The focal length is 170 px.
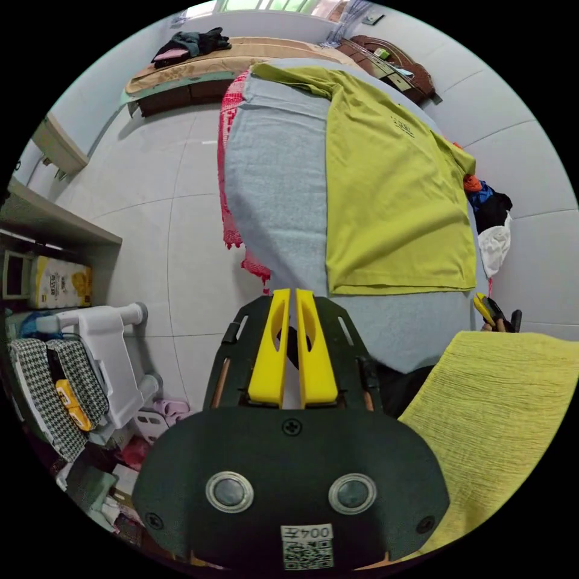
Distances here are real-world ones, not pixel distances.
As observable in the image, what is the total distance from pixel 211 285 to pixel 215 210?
0.510 metres

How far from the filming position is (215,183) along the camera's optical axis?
3.171 ft

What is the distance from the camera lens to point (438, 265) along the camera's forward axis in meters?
0.328

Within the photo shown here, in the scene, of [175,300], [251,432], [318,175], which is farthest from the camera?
[175,300]

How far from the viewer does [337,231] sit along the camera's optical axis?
25.3 cm

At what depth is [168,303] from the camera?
962 millimetres

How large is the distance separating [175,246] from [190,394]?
1.073m

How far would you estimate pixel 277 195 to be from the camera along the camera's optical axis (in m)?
0.229

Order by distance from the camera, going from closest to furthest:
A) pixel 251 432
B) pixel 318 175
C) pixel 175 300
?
pixel 251 432 < pixel 318 175 < pixel 175 300

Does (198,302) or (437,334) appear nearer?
(437,334)

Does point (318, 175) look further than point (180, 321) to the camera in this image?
No

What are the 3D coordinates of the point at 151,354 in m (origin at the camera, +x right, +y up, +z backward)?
(-1.031, -0.427, -0.938)

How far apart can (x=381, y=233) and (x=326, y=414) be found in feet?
1.020

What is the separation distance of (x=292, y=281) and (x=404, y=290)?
0.228 meters

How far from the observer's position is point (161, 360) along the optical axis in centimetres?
95.9

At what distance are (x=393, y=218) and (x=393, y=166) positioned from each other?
0.166 m

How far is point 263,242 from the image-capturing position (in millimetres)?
240

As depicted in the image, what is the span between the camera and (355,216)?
263 millimetres

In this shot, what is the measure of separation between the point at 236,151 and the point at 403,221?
34.4 centimetres

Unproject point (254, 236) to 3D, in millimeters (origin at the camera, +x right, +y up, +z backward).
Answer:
(-58, 89, -244)

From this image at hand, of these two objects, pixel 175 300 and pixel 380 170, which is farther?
pixel 175 300

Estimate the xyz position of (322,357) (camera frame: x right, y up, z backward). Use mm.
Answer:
(14, -29, -76)

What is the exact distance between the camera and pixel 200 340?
102.4cm
